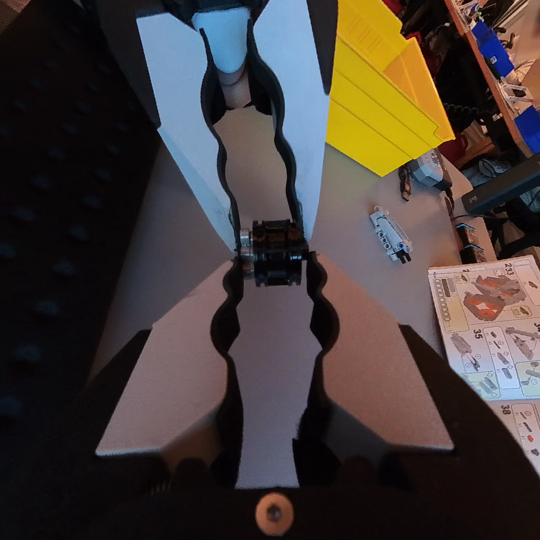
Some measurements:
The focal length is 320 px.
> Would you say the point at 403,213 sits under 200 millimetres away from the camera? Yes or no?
No.
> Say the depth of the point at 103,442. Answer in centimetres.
6.4 centimetres.
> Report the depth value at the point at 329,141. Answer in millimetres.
417 millimetres.
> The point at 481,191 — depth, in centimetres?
65.4 centimetres.
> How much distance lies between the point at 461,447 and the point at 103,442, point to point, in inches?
2.8 inches.
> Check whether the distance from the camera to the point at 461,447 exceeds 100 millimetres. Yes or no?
No.
